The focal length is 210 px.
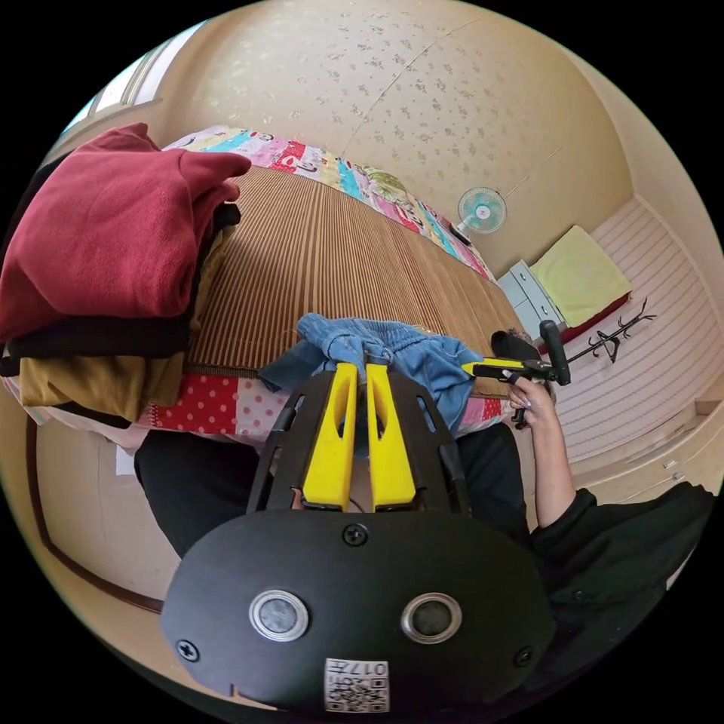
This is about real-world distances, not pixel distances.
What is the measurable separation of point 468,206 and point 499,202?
251 millimetres

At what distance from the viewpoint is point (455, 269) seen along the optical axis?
943 mm

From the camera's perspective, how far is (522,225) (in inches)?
59.59

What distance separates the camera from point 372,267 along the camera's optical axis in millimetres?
546

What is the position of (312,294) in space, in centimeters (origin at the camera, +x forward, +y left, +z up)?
(38.8, 10.2, 14.3)

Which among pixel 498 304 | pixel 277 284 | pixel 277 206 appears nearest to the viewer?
pixel 277 284

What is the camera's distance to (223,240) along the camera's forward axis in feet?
0.81

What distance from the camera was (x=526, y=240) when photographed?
5.494 ft

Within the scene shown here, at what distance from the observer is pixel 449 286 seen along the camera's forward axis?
790mm

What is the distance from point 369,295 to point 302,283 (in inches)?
6.40

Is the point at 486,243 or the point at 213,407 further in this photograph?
the point at 486,243

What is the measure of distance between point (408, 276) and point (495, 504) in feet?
2.27

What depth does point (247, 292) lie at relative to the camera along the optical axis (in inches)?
12.38

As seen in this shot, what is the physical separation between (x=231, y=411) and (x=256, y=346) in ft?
0.33

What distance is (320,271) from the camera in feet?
1.41

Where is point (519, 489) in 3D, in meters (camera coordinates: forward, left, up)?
(0.416, -0.403, -0.317)

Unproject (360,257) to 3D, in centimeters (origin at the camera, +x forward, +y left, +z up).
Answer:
(53.8, 1.5, 30.5)

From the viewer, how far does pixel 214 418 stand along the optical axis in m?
0.24

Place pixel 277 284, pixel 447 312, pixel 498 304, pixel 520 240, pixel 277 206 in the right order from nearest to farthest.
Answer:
pixel 277 284, pixel 277 206, pixel 447 312, pixel 498 304, pixel 520 240

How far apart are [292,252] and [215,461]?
42.7 cm

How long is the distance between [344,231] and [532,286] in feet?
7.52

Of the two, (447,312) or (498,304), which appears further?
(498,304)

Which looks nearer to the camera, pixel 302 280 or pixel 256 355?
pixel 256 355
